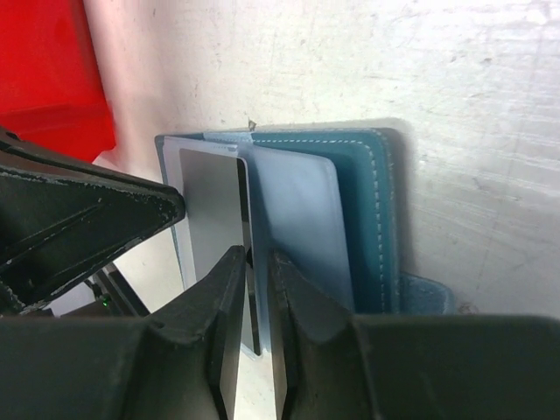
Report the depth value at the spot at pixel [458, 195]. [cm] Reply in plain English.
The spot at pixel [458, 195] appears at a camera distance of 9.0 cm.
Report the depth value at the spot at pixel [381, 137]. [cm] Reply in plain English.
The spot at pixel [381, 137] appears at a camera distance of 9.7 cm.
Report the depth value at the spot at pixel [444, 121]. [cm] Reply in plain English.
The spot at pixel [444, 121] appears at a camera distance of 8.7 cm.
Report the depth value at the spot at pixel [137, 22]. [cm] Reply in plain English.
The spot at pixel [137, 22] appears at a camera distance of 19.5 cm.
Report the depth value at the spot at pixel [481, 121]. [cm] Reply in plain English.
The spot at pixel [481, 121] appears at a camera distance of 8.1 cm.
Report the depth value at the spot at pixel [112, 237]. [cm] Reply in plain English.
The spot at pixel [112, 237] appears at a camera distance of 17.3 cm.
